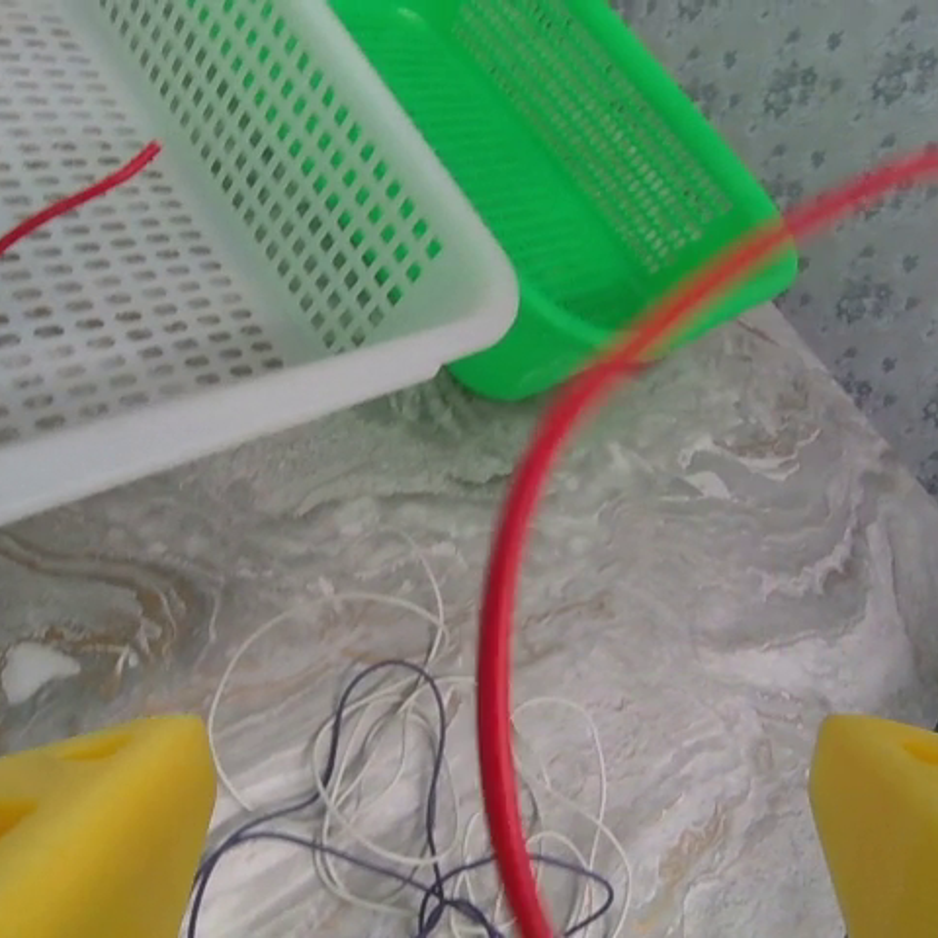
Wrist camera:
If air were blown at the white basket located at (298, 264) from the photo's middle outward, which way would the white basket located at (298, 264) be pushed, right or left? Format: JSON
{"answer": "left"}
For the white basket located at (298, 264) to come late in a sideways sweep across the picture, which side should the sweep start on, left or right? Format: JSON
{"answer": "right"}
